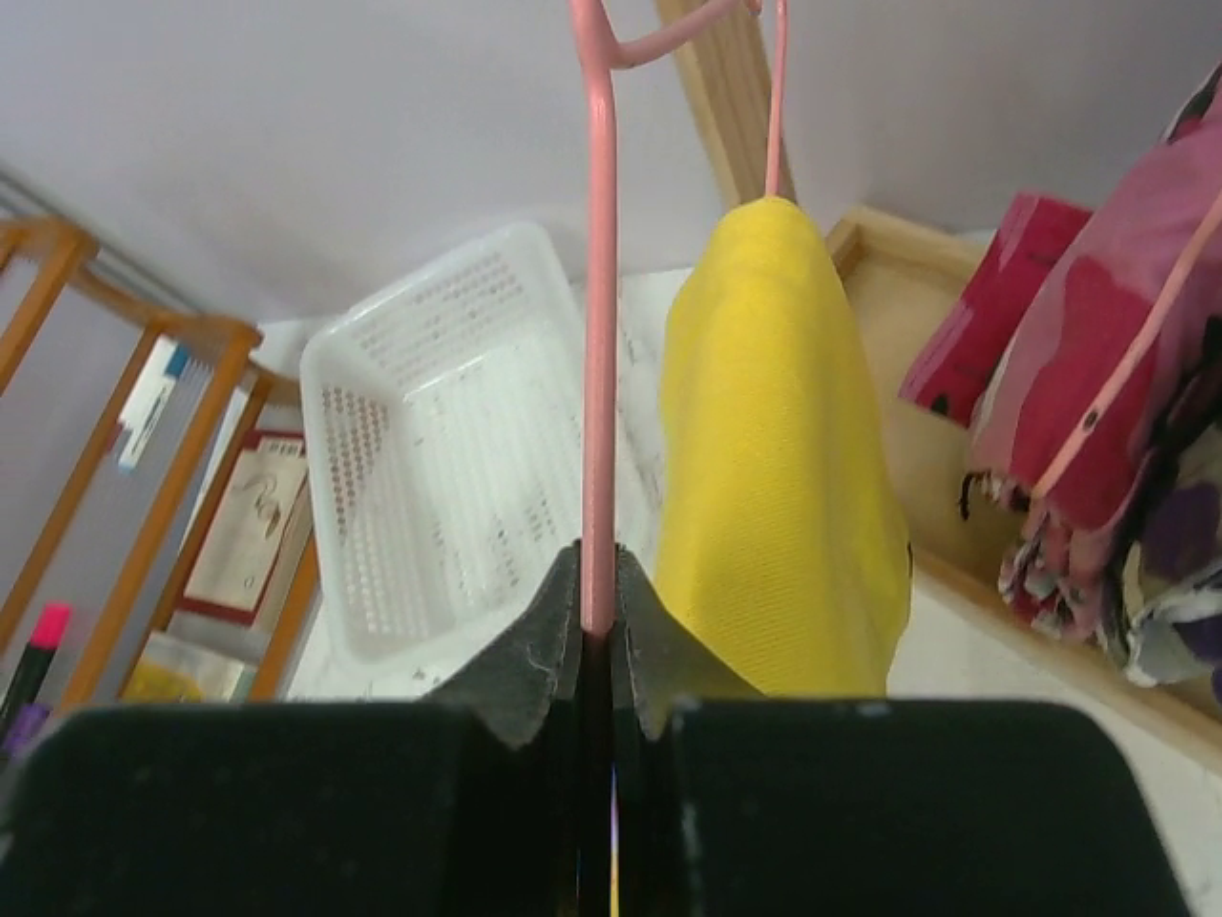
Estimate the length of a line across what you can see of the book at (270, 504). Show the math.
Actual size ~ 19.3 cm
Opposite edges: (224, 620), (299, 434)
Size in pixels = sqrt((299 - 224)**2 + (620 - 434)**2) = 201 px
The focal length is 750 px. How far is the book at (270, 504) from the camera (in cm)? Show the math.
Depth = focal length * actual size / size in pixels = 750 * 19.3 / 201 = 72.0 cm
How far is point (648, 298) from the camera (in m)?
0.71
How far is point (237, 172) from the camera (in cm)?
66.9
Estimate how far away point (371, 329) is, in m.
0.71
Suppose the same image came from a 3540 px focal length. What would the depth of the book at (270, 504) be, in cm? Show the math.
Depth = focal length * actual size / size in pixels = 3540 * 19.3 / 201 = 339.9 cm
